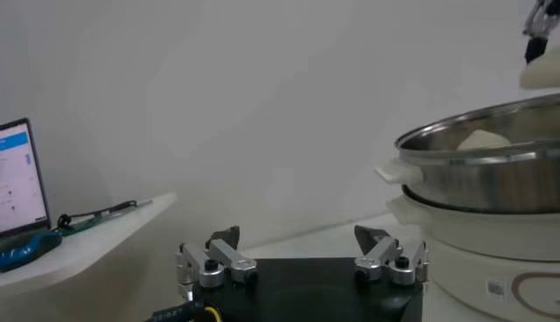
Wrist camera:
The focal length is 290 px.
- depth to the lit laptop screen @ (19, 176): 62.9 cm
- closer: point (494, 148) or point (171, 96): point (494, 148)
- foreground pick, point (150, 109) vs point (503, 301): point (503, 301)
